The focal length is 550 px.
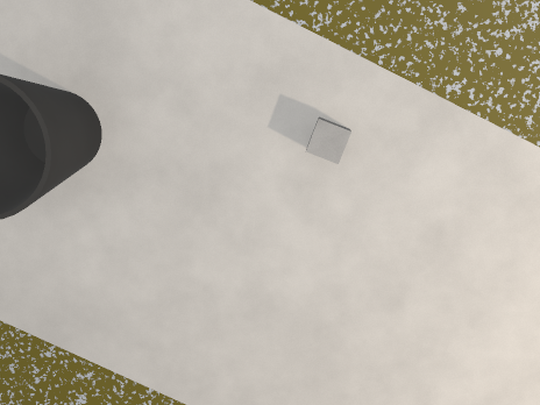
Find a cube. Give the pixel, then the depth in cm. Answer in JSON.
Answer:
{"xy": [328, 140], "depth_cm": 37.2}

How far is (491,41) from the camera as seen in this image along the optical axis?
373 mm

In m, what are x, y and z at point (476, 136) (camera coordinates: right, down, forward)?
(0.148, -0.047, 0.386)

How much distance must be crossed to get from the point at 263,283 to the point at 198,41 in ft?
0.604

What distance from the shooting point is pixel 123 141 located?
1.346 feet

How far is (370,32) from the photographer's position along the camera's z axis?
1.243 feet

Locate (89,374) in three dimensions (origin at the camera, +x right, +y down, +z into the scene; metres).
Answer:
(-0.146, 0.139, 0.454)

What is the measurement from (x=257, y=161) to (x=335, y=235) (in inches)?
3.16

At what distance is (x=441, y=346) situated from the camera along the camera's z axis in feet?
1.382

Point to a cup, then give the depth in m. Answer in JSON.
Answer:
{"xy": [2, 141], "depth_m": 0.390}

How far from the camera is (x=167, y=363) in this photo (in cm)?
44.5

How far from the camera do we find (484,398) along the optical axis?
0.427 m

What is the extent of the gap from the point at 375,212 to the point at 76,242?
9.01 inches

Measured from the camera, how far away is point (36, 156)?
1.360ft

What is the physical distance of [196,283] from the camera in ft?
1.406

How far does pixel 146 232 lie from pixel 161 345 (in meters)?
0.093
